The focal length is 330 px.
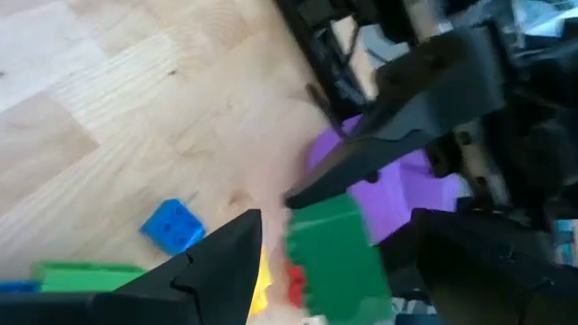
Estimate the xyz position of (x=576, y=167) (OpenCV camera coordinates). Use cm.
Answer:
(9.8, 0.2, 10.8)

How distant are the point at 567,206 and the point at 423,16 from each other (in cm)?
9.0

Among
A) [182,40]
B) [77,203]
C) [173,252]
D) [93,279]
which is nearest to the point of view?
[93,279]

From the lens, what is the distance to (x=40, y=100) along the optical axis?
0.23 meters

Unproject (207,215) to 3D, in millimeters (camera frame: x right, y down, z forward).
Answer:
(-74, 48, 306)

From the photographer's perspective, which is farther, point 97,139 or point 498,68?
point 97,139

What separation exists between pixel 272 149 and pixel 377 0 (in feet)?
0.79

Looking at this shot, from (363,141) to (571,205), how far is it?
0.08 metres

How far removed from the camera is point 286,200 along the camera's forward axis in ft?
0.37

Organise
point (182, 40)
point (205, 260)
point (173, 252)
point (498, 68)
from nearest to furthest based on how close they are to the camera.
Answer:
point (205, 260) < point (498, 68) < point (173, 252) < point (182, 40)

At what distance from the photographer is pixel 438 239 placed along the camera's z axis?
0.279 feet

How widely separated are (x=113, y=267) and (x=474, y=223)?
0.752 feet

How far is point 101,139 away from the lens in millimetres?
250

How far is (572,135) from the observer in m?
0.11

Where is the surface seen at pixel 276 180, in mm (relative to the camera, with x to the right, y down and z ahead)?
(-14, 20, 375)

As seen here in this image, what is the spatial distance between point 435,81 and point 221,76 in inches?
10.56

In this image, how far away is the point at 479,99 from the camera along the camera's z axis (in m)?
0.10

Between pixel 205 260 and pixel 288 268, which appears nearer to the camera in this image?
pixel 205 260

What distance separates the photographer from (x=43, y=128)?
224 millimetres

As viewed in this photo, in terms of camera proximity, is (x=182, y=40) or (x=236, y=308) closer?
(x=236, y=308)

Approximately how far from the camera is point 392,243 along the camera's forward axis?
13.2 centimetres

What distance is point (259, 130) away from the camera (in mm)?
369

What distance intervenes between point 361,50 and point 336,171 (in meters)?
0.51
